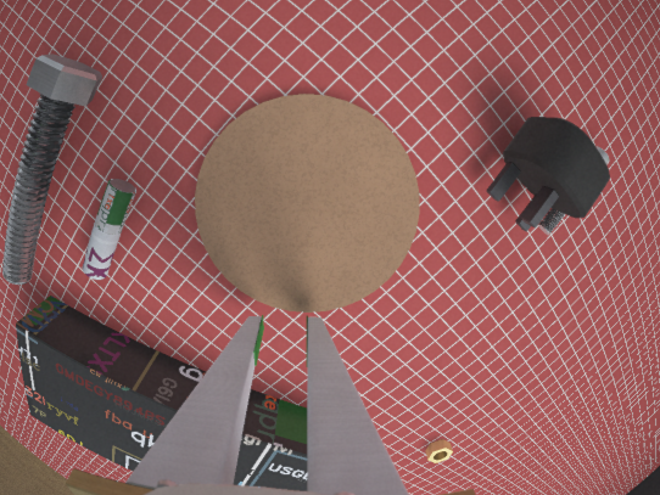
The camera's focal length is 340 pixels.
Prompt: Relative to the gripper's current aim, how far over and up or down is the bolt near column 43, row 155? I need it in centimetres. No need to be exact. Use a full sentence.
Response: Lining the jaws up with the bolt near column 43, row 155 requires a translation of 11 centimetres left and 8 centimetres up.

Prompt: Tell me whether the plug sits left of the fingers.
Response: No

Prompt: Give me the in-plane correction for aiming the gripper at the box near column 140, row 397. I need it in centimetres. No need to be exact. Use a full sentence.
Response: For a straight-on approach to the box near column 140, row 397, shift the end effector 7 centimetres left and 3 centimetres down.

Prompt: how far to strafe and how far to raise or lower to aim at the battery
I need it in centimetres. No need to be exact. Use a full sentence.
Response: For the TCP to aim directly at the battery, the required in-plane correction is 8 centimetres left and 5 centimetres up.

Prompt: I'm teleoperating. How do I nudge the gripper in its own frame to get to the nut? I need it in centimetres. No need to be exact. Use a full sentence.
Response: Seen from the gripper's frame, the fingertips reach the nut by moving 10 centimetres right, 11 centimetres down and 0 centimetres forward.

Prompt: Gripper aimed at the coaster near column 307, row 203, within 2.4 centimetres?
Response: No

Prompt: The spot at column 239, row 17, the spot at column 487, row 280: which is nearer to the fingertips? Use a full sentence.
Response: When the spot at column 239, row 17 and the spot at column 487, row 280 are compared by distance to the fingertips, the closer is the spot at column 487, row 280.

